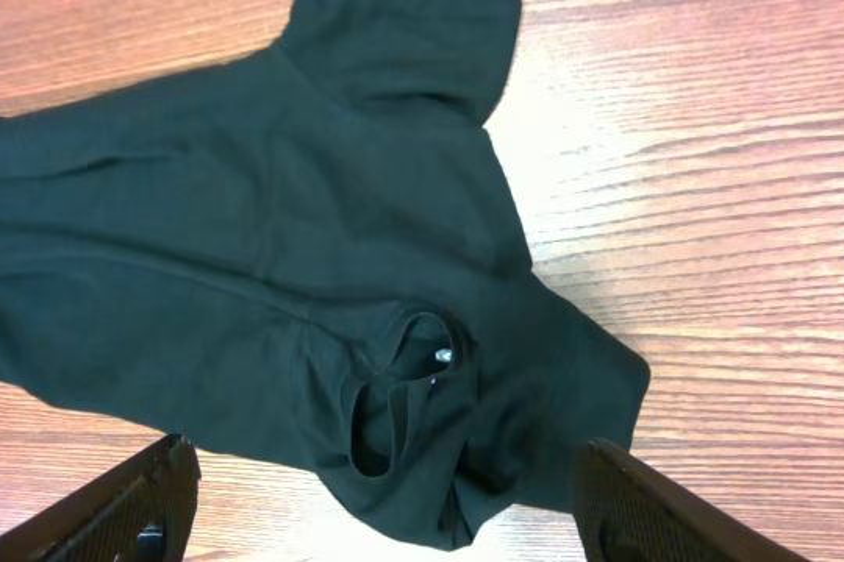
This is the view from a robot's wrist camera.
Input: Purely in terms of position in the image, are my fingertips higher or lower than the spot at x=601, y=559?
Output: higher
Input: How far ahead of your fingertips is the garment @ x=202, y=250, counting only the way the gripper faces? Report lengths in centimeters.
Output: 28.6 centimeters
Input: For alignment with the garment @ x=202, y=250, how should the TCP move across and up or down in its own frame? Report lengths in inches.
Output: left 5.5 inches, then down 2.7 inches
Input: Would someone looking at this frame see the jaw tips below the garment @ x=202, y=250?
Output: yes
